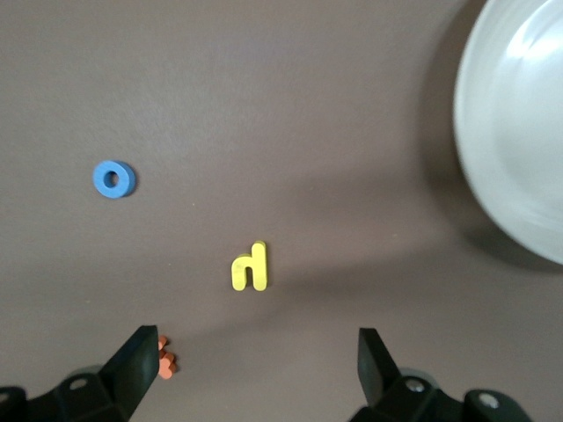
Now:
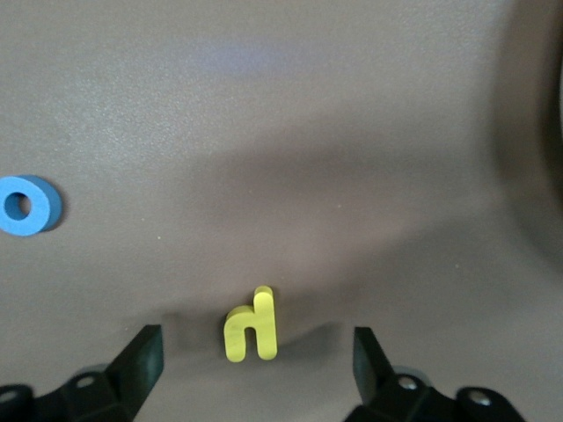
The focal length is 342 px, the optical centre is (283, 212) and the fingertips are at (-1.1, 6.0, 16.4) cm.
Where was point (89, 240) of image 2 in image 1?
[150, 203]
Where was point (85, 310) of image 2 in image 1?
[145, 249]
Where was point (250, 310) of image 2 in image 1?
[249, 255]
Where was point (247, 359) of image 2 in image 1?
[246, 288]
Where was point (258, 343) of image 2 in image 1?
[253, 278]
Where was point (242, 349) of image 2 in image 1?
[243, 281]
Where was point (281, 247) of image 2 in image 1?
[272, 215]
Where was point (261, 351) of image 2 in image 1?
[256, 284]
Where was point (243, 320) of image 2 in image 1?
[244, 262]
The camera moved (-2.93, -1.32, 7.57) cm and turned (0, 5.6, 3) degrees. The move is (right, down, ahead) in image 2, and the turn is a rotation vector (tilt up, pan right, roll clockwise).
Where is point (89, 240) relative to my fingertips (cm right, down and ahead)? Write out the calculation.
Match in image 1: (150, 203)
Lens distortion: small
Without the rotation = (150, 203) rotated by (0, -5.6, -3) degrees = (110, 211)
Parallax in y = 211 - 240 = -29 px
Pixels from centre = 211 - 212 = -1 px
Depth = (focal length · move down - pixels from centre · move ahead) / parallax = (342 · (-1.32) - (-1) · 7.57) / (-29) = (-451.44 - (-7.57)) / (-29) = -443.87 / (-29) = 15.3 cm
Right of the camera = (x - centre x) · depth / focal length = (89 - 283) · 15.3 / 342 = -8.7 cm
Down from the camera = (y - centre y) · depth / focal length = (240 - 212) · 15.3 / 342 = 1.3 cm
From the fingertips = (right, down, depth) - fingertips = (-8.7, 1.3, 15.3) - (-1.1, 6.0, 16.4) = (-7.6, -4.7, -1.1) cm
Between the fingers? no
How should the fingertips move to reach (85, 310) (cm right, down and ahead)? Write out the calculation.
Match in image 1: (145, 249)
Lens distortion: small
Without the rotation = (145, 249) rotated by (0, -5.6, -3) degrees = (107, 259)
Parallax in y = 259 - 310 = -51 px
Pixels from centre = 259 - 212 = 47 px
Depth = (focal length · move down - pixels from centre · move ahead) / parallax = (342 · (-1.32) - 47 · 7.57) / (-51) = (-451.44 - 355.79) / (-51) = -807.23 / (-51) = 15.8 cm
Right of the camera ≈ -9.3 cm
Down from the camera ≈ 4.6 cm
From the fingertips = (right, down, depth) - fingertips = (-9.3, 4.6, 15.8) - (-1.1, 6.0, 16.4) = (-8.2, -1.4, -0.6) cm
Between the fingers? no
